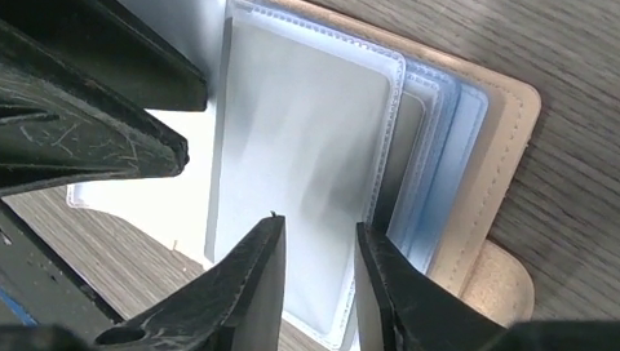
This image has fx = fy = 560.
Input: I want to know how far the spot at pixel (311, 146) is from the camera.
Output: 15.8 cm
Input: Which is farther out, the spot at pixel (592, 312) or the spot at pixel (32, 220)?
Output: The spot at pixel (32, 220)
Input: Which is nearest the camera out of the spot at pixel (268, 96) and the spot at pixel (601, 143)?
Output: The spot at pixel (601, 143)
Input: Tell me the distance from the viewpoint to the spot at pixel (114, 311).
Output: 27.0 cm
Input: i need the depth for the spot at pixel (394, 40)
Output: 13.9 cm
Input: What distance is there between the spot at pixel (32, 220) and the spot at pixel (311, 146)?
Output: 19.1 cm
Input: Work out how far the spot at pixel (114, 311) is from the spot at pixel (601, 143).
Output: 23.0 cm
